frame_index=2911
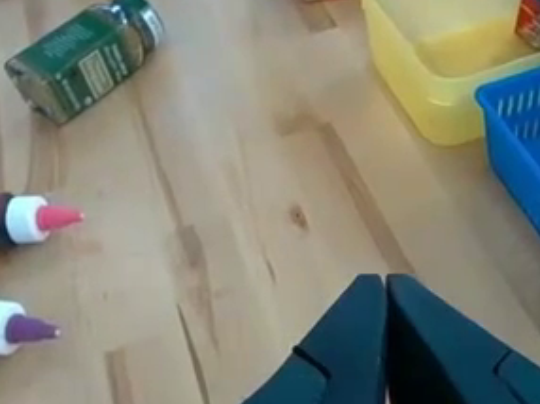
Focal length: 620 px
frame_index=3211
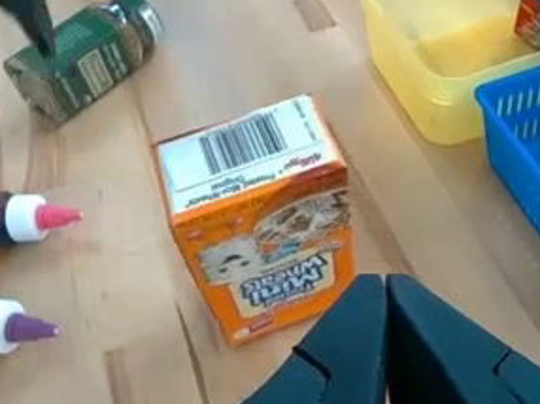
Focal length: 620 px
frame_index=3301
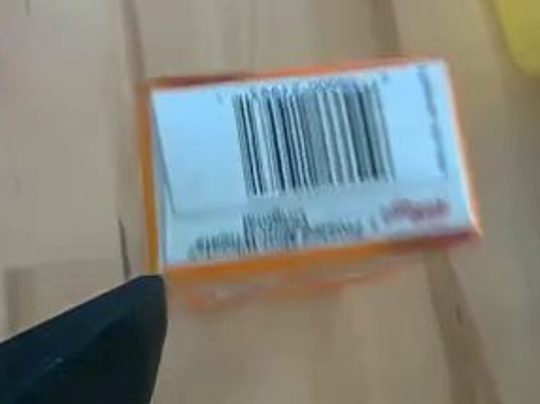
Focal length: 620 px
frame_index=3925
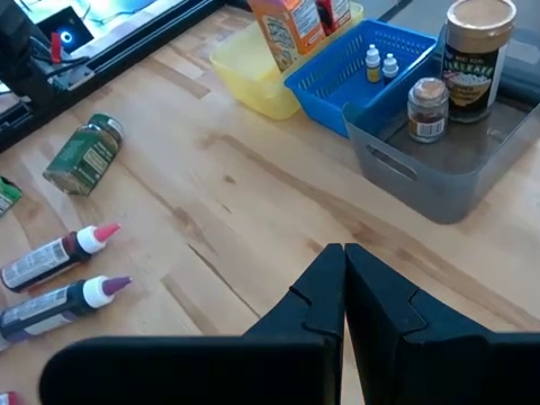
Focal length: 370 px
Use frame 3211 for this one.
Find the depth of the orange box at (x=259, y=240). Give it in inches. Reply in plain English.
The orange box at (x=259, y=240) sits 10.0 in from the camera.
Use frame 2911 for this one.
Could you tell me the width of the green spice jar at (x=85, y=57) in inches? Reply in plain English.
Width-wise, the green spice jar at (x=85, y=57) comes in at 2.2 in.
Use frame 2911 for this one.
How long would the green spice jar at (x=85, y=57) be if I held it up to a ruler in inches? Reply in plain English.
The real-world length of the green spice jar at (x=85, y=57) comes to approximately 4.4 in.
